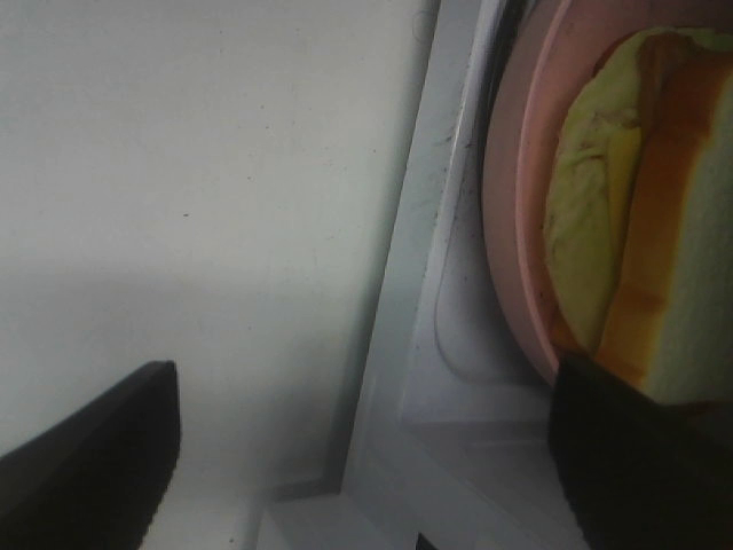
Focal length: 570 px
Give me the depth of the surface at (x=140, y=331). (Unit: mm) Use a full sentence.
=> The z-distance from the camera to the surface at (x=140, y=331) is 214 millimeters.
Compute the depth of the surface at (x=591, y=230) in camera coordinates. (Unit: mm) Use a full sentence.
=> From the viewpoint of this photo, the surface at (x=591, y=230) is 224 millimeters away.
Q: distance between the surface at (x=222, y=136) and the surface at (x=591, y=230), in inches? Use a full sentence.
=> From the surface at (x=222, y=136) to the surface at (x=591, y=230) it is 5.8 inches.
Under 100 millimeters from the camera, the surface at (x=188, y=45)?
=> no
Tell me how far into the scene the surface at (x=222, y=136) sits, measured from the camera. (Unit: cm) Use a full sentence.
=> Along the camera's viewing axis, the surface at (x=222, y=136) is 21.9 centimeters out.
